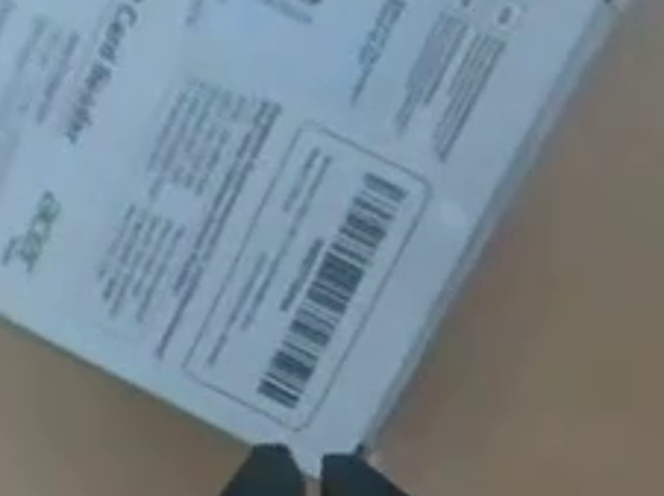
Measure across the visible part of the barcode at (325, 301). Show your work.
Physical size ~ 3.6 cm
Edge pixels: (273, 401), (388, 183)
Size in pixels = sqrt((388 - 273)**2 + (401 - 183)**2) = 246 px
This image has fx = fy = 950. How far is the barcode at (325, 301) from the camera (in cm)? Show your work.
Distance = focal length * physical size / size in pixels = 950 * 3.6 / 246 = 13.9 cm
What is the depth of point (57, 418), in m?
0.164
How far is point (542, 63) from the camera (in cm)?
12.7
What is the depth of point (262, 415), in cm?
14.4
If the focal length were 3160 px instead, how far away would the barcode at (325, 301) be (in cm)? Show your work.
Distance = focal length * physical size / size in pixels = 3160 * 3.6 / 246 = 46.2 cm
